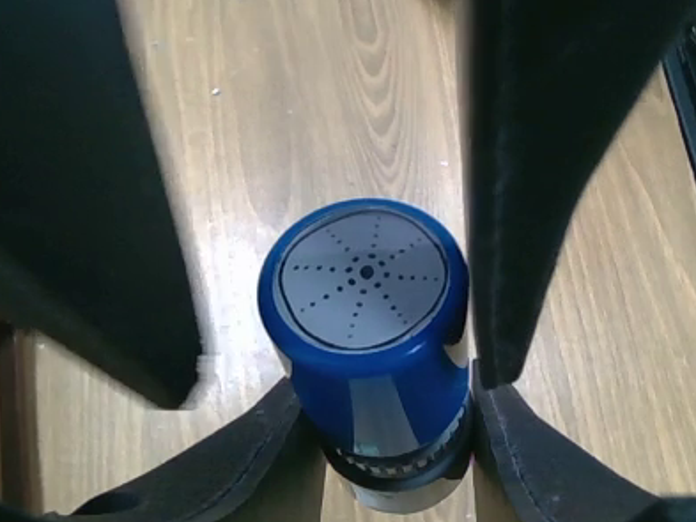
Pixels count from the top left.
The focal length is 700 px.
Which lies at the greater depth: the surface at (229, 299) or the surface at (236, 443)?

surface at (229, 299)

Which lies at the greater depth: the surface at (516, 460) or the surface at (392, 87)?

surface at (392, 87)

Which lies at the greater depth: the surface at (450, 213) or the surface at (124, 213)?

surface at (450, 213)

